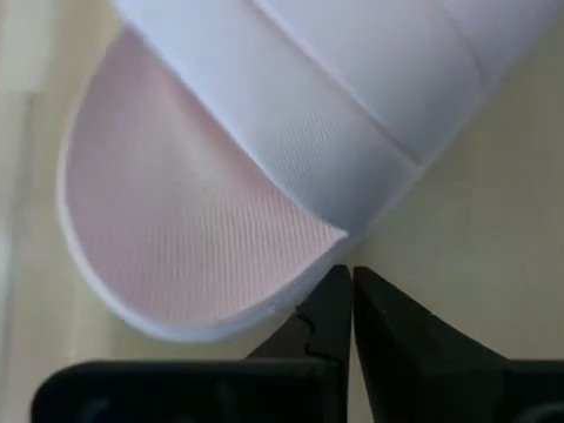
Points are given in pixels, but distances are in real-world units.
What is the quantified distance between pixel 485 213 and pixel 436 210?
3.5 cm

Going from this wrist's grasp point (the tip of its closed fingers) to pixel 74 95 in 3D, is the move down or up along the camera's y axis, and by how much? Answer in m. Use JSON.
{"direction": "up", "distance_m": 0.112}

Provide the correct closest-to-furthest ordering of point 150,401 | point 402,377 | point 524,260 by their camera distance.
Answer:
1. point 150,401
2. point 402,377
3. point 524,260

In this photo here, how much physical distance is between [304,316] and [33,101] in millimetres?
339

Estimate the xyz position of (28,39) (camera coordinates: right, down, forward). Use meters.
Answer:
(-0.208, -0.142, 0.333)

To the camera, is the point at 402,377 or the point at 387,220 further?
the point at 387,220

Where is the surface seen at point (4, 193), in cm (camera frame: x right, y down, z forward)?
(-21.5, -1.4, 31.3)

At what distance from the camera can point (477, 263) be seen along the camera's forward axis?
25.2 centimetres

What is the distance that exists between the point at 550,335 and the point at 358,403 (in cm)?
13.7

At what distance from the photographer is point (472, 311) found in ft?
0.813

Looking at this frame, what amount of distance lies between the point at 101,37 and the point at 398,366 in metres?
0.353

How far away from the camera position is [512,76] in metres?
0.268

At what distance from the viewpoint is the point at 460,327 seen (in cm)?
24.8

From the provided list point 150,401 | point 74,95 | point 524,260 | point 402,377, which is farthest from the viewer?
point 74,95

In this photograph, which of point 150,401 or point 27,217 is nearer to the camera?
point 150,401

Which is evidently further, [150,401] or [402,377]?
[402,377]

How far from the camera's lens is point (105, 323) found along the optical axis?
0.285 m

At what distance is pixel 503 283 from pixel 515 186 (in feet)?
0.228

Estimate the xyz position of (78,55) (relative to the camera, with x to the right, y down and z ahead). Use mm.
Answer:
(-165, -127, 323)

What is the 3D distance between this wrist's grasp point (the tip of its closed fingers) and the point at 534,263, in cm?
20.8

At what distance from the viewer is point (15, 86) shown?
0.327 metres

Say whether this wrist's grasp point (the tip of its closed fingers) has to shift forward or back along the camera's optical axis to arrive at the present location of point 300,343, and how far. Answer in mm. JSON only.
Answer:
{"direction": "back", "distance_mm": 45}

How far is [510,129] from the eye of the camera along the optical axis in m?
0.262

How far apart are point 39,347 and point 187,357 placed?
0.111 meters

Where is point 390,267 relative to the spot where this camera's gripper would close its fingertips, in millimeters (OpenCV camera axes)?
(56, 19, 152)

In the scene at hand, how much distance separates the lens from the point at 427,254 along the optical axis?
25.8 cm

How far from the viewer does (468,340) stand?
60mm
